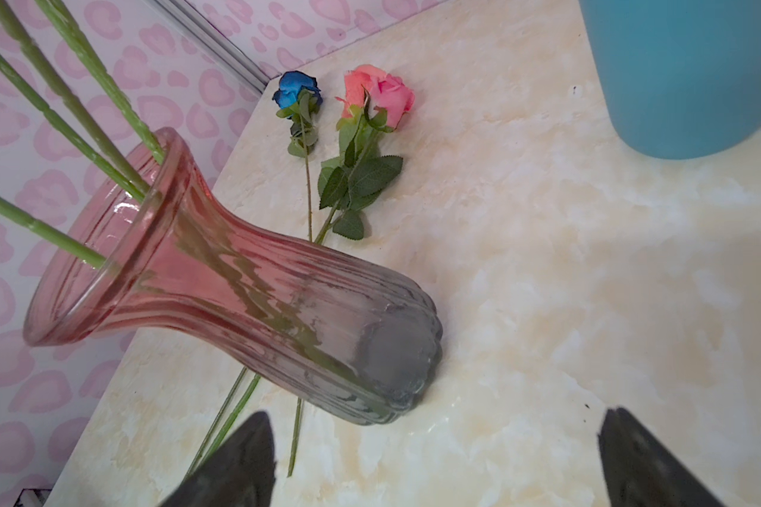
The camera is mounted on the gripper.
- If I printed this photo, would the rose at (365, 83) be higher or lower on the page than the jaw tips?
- Higher.
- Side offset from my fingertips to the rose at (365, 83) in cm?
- 7.7cm left.
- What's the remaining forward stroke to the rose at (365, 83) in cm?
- 42.6cm.
